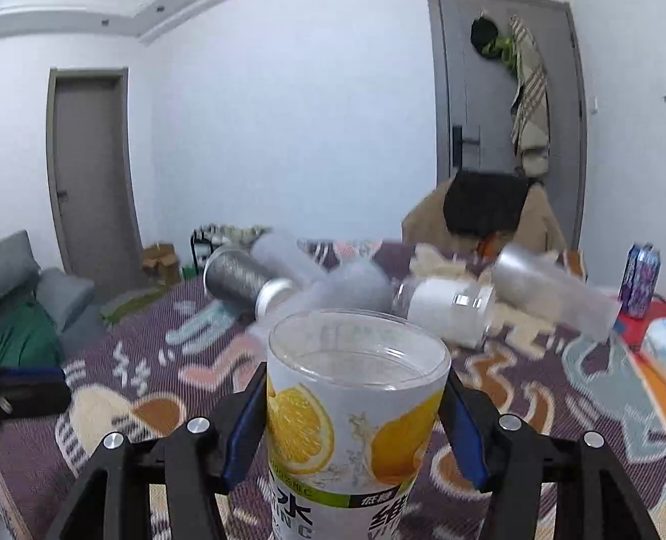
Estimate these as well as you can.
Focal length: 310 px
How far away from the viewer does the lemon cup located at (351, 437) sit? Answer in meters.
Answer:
0.07
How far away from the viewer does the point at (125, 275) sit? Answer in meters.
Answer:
2.34
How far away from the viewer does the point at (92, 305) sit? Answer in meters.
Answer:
1.21
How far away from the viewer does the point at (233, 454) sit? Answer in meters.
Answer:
0.07
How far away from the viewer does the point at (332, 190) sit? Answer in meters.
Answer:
1.83
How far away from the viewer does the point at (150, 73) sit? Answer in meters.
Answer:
1.90
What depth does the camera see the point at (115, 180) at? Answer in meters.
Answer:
2.09
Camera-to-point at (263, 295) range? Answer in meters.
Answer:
0.34
